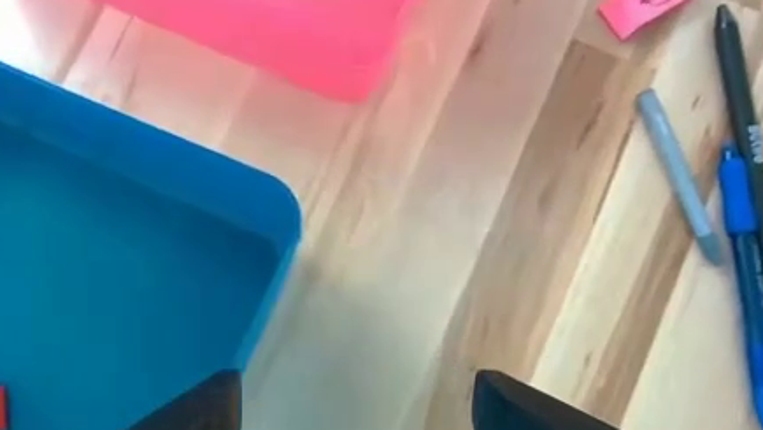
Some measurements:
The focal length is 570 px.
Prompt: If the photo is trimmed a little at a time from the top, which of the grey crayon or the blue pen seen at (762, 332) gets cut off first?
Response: the grey crayon

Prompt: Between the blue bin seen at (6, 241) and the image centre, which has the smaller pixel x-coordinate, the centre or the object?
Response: the object

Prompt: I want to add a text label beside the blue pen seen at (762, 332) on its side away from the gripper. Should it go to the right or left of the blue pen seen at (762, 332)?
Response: right

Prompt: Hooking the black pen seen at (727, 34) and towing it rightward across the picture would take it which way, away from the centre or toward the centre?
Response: away from the centre

